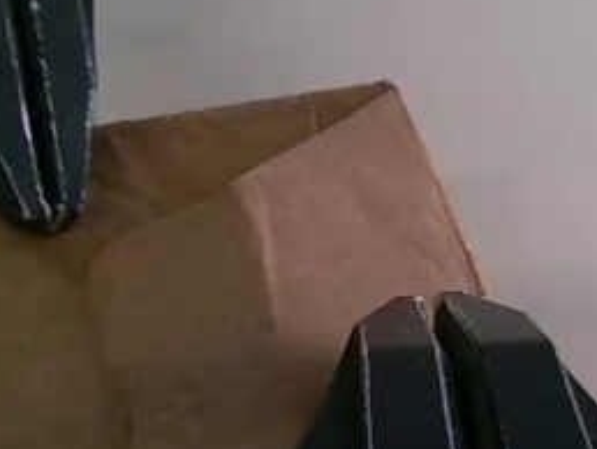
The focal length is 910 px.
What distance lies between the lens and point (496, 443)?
0.068m

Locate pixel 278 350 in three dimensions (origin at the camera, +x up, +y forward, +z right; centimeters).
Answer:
(-1.4, 10.3, -0.2)

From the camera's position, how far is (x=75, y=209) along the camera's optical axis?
0.118 m

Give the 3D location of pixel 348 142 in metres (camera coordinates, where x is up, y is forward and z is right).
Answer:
(0.011, 0.125, 0.007)

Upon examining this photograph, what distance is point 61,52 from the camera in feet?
0.399

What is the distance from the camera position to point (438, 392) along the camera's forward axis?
77 millimetres

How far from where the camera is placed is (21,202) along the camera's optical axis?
117mm

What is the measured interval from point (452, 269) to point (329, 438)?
4.4cm

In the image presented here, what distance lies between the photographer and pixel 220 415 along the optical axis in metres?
0.100

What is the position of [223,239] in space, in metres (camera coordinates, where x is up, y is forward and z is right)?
(-0.002, 0.113, -0.009)

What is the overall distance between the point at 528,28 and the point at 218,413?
157 mm

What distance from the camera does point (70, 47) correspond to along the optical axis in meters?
0.123

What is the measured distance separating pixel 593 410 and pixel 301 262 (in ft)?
0.154

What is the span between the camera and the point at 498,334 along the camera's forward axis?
0.284 ft

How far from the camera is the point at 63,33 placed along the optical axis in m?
0.123
